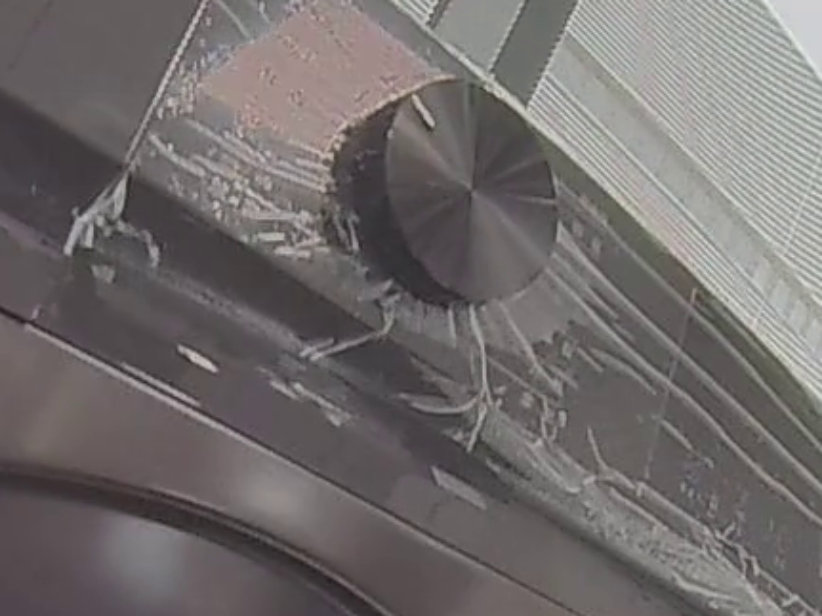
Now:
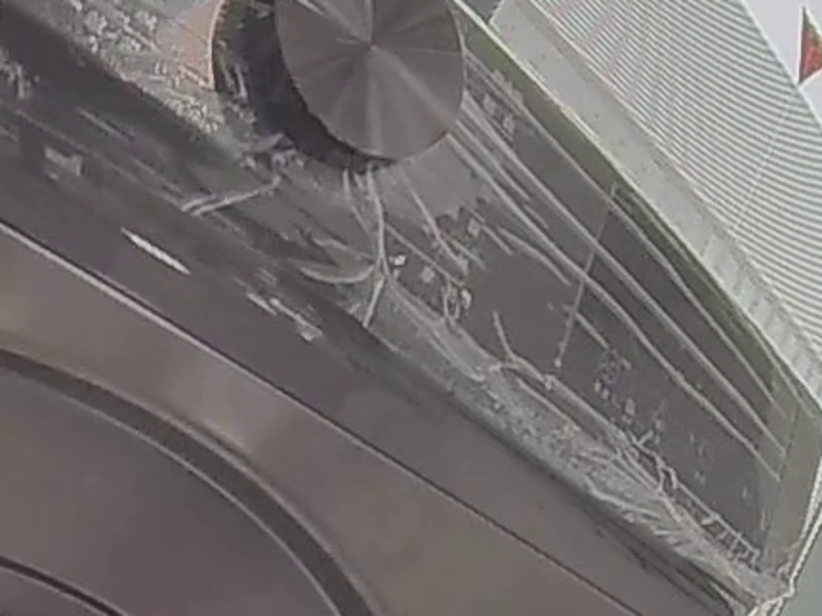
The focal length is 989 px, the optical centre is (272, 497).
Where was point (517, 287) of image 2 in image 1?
[608, 401]
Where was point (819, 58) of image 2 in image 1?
out of view
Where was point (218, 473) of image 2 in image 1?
[333, 593]
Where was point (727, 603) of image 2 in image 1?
out of view
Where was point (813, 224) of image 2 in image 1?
out of view
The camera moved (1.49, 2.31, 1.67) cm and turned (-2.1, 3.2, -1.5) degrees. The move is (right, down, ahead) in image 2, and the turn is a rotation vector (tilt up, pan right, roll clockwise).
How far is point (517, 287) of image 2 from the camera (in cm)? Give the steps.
Same point in image 1: (608, 401)
Lens distortion: too large to triangulate
Depth ≈ 27.8 cm
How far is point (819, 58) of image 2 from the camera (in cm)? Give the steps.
Same point in image 1: out of view, so can't triangulate
Depth ≈ 155.1 cm
